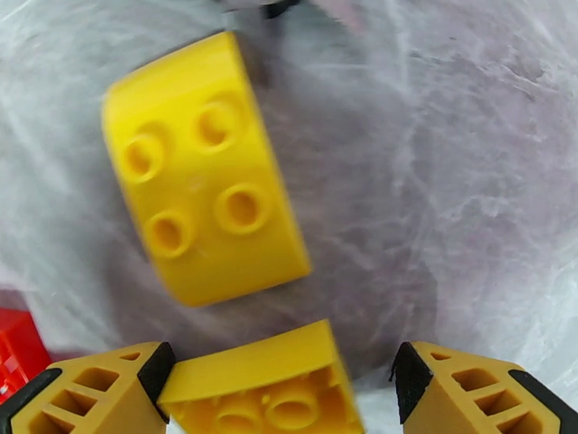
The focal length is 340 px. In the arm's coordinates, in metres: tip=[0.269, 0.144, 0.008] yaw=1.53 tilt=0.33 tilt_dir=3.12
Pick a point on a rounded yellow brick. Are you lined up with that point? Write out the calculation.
Rounded yellow brick: at (202, 192)
Spot straight below the gripper: (289, 361)
Gap right in the image ≈ -0.016 m
Gap up in the image ≈ 0.053 m
Image right, in the arm's axes = (cos(yaw), sin(yaw)) = (cos(1.53), sin(1.53)) = (0.041, 0.999)
Image up, in the arm's axes = (-sin(yaw), cos(yaw)) = (-0.999, 0.041)
Move = gap right * image right + gap up * image up = -0.016 * (0.041, 0.999) + 0.053 * (-0.999, 0.041) = (-0.054, -0.014) m
Target = tip + move = (0.269, 0.144) + (-0.054, -0.014) = (0.215, 0.130) m
Distance to move = sqrt((-0.054)^2 + (-0.014)^2) = 0.056 m
Lined up (within 0.02 m)? 0.056 >= 0.02, so no
